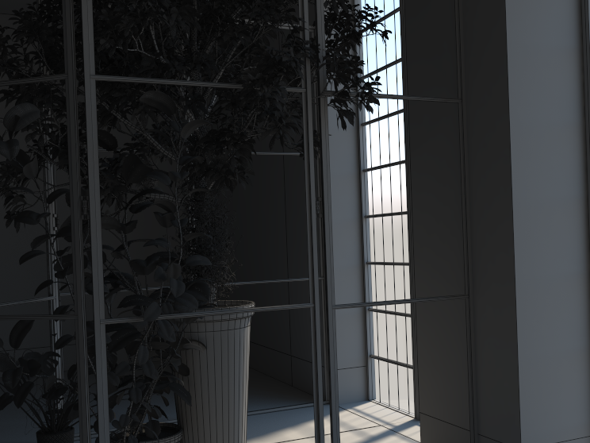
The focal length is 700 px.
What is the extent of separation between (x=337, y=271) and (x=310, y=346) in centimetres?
88

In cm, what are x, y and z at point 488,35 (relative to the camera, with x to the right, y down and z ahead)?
(107, -102, 387)

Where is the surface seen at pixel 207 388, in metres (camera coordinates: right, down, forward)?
(-0.52, 1.00, 4.18)

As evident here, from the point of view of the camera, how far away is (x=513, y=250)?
3.71 m

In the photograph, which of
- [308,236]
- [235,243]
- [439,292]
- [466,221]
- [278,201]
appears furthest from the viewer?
[235,243]

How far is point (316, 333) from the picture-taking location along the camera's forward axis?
3.64 m

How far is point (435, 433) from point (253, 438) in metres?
1.51

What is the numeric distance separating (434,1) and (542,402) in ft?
8.06

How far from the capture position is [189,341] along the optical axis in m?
3.94

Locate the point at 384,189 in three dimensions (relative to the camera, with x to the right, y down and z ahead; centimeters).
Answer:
(77, -28, 608)

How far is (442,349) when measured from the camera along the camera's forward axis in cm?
433

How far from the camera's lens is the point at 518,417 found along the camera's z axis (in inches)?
145

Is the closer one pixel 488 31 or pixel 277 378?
pixel 488 31

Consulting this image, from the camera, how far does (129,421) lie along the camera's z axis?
3642mm

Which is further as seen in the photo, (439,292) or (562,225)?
(439,292)

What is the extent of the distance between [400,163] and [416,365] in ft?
5.44

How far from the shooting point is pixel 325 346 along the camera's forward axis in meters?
6.33

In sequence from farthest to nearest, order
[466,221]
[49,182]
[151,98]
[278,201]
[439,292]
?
1. [278,201]
2. [49,182]
3. [439,292]
4. [466,221]
5. [151,98]

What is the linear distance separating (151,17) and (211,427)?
2.34 metres

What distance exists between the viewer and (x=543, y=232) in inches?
149

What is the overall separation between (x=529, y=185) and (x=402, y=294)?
2.26 meters

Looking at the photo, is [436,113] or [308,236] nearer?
[308,236]

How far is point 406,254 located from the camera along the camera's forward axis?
576 centimetres
